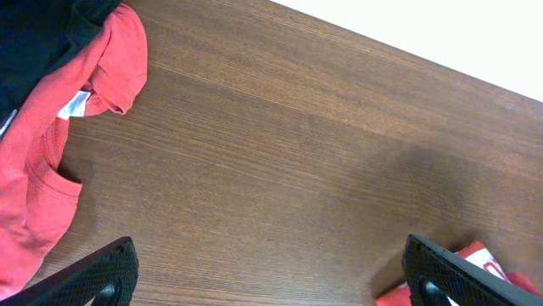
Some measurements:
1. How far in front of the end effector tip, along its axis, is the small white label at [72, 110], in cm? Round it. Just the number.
22
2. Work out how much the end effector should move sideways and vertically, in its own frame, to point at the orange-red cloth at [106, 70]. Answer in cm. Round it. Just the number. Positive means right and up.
(-18, 2)
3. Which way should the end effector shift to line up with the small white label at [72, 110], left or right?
left
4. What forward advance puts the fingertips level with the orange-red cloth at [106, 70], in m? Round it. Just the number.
0.23
